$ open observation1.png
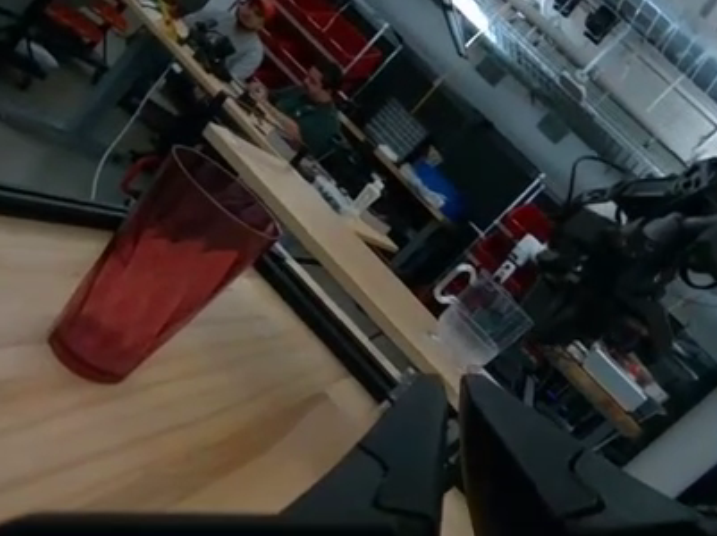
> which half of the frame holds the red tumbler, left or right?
Left.
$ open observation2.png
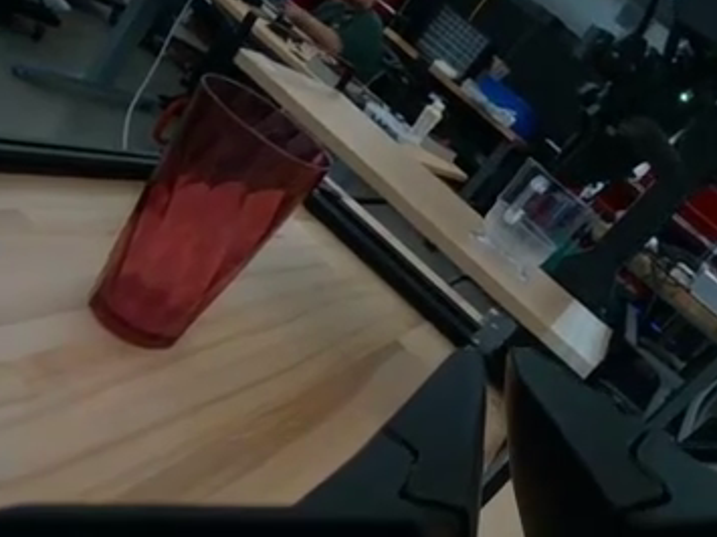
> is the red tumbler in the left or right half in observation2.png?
Left.
